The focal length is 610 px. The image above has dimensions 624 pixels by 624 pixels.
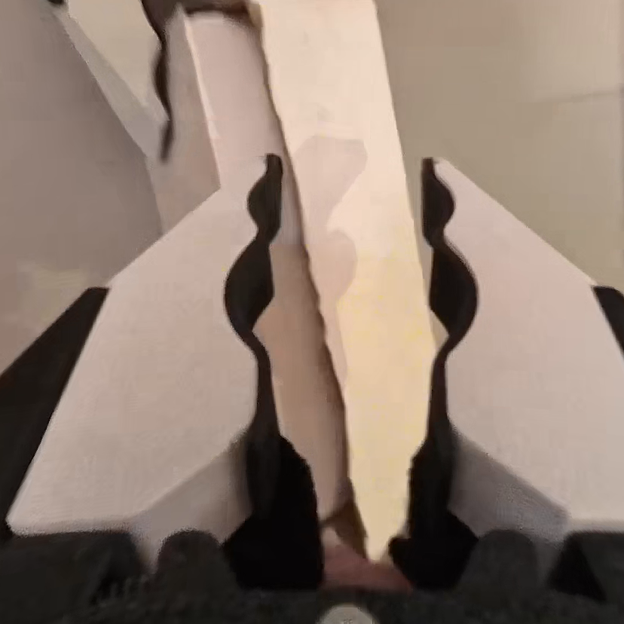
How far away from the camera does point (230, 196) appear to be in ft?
0.38

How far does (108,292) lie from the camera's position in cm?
9.6

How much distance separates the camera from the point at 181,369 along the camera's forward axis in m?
0.08

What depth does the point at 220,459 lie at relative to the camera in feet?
0.24

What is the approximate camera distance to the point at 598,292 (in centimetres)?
9.0

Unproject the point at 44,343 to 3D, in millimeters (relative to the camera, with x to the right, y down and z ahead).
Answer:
(-36, 3, 88)

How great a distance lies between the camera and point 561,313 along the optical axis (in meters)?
0.09

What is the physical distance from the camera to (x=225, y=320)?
3.53 inches

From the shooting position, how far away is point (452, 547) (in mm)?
259

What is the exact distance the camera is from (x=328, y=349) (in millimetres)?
164
